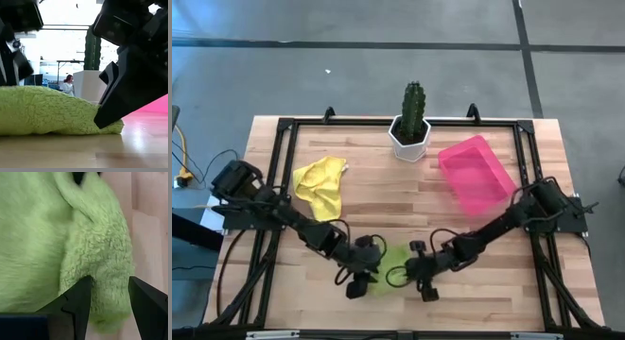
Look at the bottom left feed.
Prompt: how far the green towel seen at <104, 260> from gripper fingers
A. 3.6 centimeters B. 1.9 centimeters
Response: B

